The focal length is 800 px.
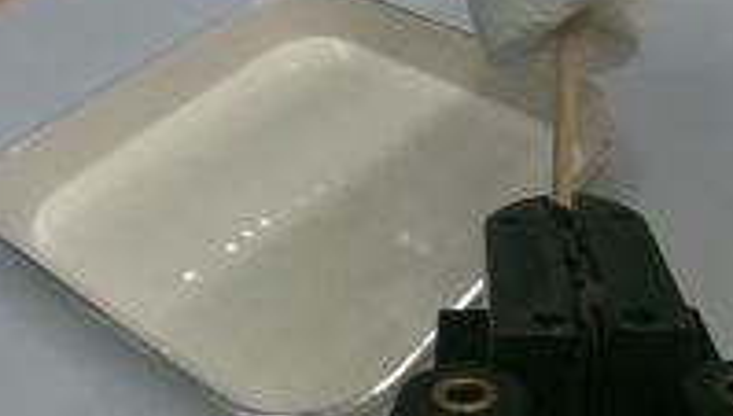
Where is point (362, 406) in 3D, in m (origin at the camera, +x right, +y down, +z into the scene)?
(0.000, 0.046, 0.185)

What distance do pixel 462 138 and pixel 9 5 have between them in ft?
0.711

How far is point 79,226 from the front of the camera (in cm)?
25.8

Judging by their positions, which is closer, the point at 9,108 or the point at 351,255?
the point at 351,255

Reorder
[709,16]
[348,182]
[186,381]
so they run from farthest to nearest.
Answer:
[709,16] > [348,182] > [186,381]

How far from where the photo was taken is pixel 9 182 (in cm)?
25.7

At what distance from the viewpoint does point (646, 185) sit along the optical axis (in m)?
0.241

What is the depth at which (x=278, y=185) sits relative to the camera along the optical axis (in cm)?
26.0

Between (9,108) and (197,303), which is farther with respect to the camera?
(9,108)

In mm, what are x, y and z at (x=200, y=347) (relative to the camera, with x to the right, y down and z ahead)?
(-43, 37, 218)

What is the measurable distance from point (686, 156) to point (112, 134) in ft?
0.619

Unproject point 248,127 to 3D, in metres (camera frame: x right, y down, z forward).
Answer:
(-0.039, -0.027, 0.283)

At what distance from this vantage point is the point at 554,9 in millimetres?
136

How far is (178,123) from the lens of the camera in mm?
289

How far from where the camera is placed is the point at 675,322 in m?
0.072

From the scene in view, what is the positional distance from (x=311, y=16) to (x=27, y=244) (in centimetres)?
13.0

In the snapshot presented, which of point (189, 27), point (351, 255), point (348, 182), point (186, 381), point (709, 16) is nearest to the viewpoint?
point (186, 381)

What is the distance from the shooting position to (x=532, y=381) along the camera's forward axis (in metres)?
0.075

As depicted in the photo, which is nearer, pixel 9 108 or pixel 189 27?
pixel 9 108

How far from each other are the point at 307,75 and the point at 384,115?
0.039 metres

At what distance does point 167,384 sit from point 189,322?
0.019 metres

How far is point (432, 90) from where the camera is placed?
11.21 inches

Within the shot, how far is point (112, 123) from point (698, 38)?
8.36 inches
